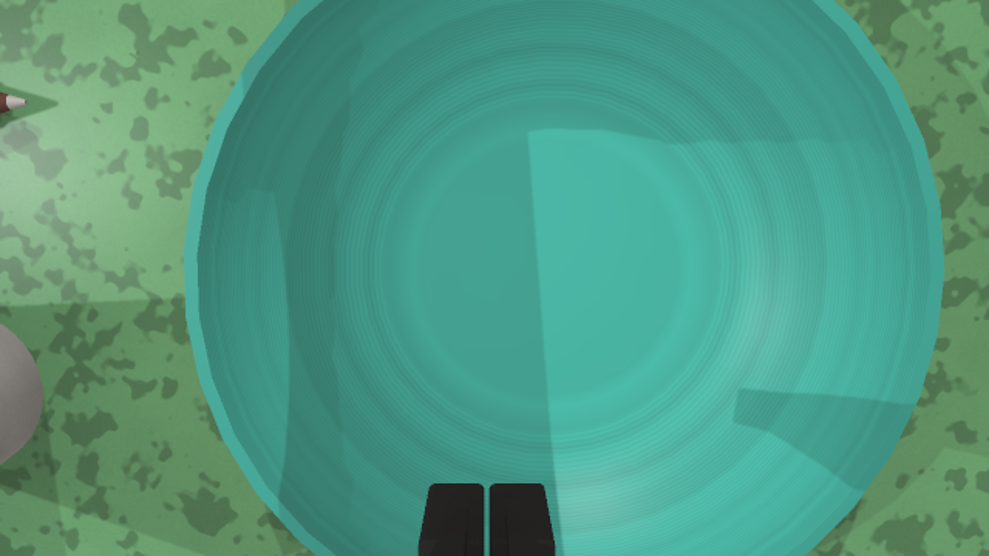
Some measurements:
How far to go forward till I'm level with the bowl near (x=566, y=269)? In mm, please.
~86mm.
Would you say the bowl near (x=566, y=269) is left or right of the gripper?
Right.
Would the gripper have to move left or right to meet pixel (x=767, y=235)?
Right.
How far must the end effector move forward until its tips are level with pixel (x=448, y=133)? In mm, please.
~85mm.
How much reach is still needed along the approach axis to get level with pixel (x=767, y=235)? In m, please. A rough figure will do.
~0.08m.
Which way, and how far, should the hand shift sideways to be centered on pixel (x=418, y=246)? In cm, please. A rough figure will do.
Left 2cm.
